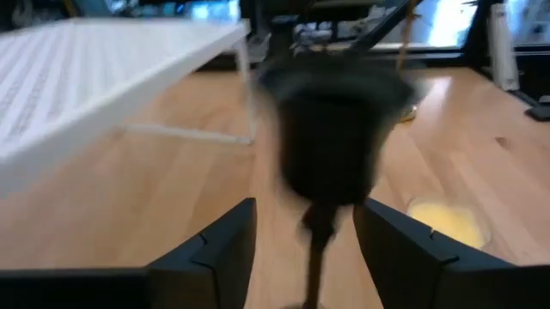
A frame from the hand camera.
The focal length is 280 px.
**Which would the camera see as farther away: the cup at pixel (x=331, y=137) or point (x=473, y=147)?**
Point (x=473, y=147)

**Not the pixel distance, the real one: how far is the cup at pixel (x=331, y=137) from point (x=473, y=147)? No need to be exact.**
32 cm

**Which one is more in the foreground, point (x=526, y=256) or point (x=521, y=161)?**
Point (x=526, y=256)

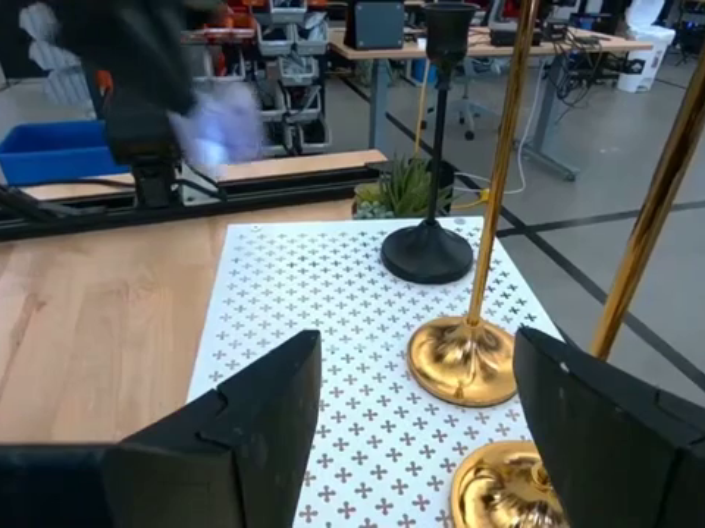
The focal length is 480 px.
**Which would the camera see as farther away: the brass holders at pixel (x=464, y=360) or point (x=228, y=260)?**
Point (x=228, y=260)

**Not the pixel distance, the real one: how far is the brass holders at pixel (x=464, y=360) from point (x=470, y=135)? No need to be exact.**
329 cm

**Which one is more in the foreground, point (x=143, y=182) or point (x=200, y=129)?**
Point (x=200, y=129)

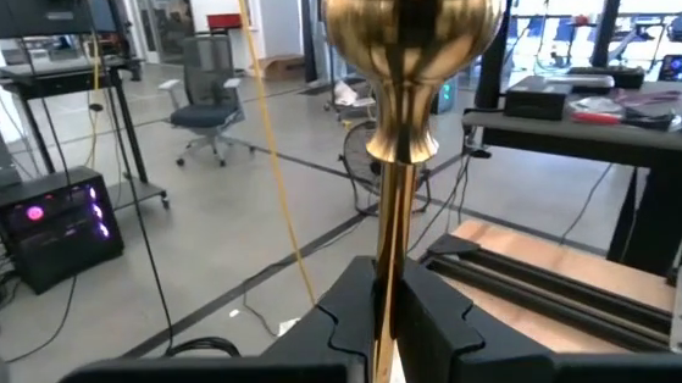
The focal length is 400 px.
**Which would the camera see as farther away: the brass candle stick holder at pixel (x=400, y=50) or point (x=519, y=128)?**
Point (x=519, y=128)

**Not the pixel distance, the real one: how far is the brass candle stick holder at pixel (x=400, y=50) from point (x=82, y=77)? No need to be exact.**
248 cm

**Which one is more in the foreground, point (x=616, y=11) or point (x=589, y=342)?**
Point (x=589, y=342)

